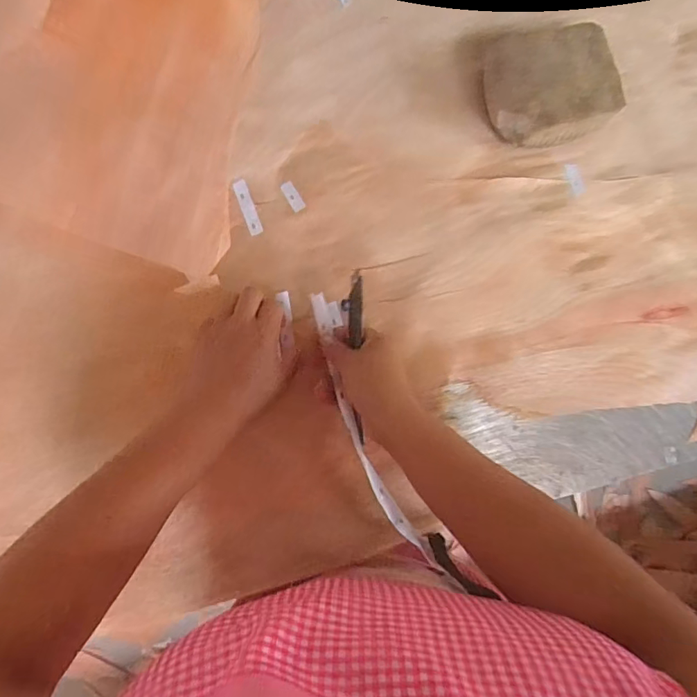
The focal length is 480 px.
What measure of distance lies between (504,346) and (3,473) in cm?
49.8

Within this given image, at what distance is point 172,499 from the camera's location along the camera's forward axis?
35.8 cm

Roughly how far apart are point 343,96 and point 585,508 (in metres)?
1.26

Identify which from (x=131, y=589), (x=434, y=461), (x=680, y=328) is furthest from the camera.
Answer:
(x=680, y=328)

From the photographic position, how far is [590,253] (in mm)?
495

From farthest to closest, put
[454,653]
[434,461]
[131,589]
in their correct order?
[131,589] > [434,461] > [454,653]

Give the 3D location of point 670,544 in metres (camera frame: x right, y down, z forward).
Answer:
(0.907, 0.554, 1.358)

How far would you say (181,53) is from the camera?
509 millimetres

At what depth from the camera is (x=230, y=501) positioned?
1.537 ft

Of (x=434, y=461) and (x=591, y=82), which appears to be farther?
(x=591, y=82)

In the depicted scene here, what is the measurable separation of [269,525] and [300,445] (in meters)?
0.08

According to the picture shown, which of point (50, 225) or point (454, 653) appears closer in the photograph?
point (454, 653)

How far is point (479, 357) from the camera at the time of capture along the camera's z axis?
480 millimetres

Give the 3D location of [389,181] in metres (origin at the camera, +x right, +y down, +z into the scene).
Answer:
(0.042, -0.172, 0.494)

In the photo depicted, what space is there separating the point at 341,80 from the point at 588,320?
0.36m

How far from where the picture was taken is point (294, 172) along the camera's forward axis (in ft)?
1.63

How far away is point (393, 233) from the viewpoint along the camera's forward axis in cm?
48.7

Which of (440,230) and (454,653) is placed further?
(440,230)

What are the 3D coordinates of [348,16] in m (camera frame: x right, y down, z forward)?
(0.000, -0.364, 0.528)

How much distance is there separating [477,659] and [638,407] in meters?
0.38

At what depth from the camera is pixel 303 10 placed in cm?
51.8

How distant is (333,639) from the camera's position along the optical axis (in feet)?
0.74

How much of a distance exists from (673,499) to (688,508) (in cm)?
8.1
